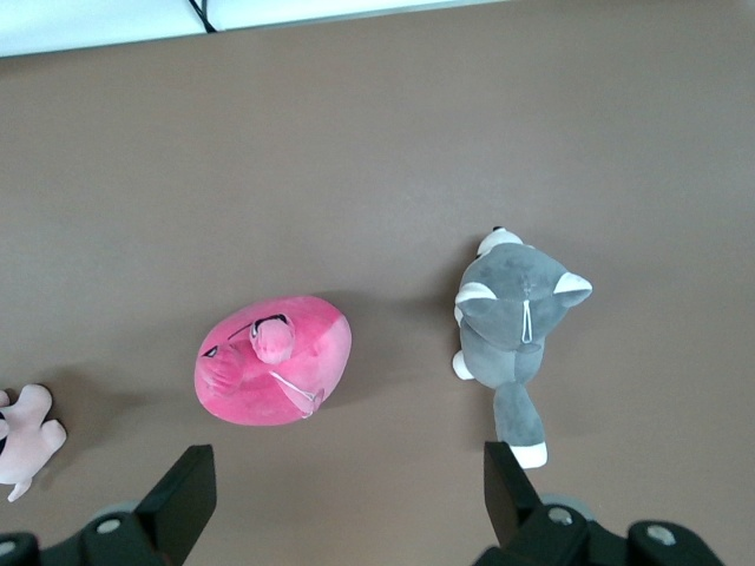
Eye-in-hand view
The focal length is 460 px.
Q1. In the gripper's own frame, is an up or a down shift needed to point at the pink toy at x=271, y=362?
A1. Down

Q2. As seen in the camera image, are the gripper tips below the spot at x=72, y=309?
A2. Yes

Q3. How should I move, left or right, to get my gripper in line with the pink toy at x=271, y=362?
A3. Left

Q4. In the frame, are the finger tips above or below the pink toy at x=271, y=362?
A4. Below

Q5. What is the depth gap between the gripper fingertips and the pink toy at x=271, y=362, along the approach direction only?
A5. 271 mm

